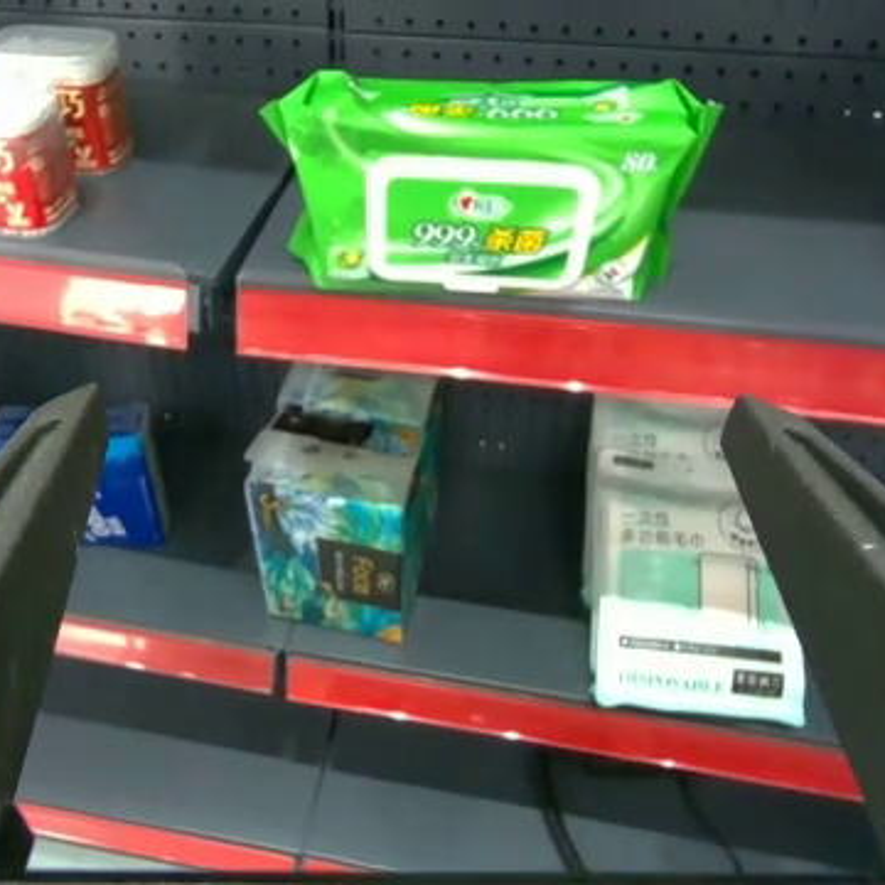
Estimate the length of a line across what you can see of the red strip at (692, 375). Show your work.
Real span ≈ 4.0 cm
Opposite edges: (690, 403), (697, 329)
Apparent span = √((697 - 690)² + (403 - 329)²) = 74 px
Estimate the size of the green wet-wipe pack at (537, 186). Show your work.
Real span ≈ 19.5 cm
Opposite edges: (301, 180), (684, 191)
Apparent span = √((684 - 301)² + (191 - 180)²) = 383 px
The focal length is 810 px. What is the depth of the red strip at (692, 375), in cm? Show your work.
Depth = focal length × real span / apparent span = 810 × 4.0 / 74 = 43.8 cm
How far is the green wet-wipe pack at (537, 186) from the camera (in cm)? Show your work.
Depth = focal length × real span / apparent span = 810 × 19.5 / 383 = 41.2 cm
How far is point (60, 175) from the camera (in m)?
0.490
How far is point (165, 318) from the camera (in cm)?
47.5
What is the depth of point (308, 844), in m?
0.935
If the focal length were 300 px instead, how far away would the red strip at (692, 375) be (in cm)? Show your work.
Depth = focal length × real span / apparent span = 300 × 4.0 / 74 = 16.2 cm
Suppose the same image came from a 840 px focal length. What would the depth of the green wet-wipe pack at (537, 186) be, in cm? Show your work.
Depth = focal length × real span / apparent span = 840 × 19.5 / 383 = 42.8 cm
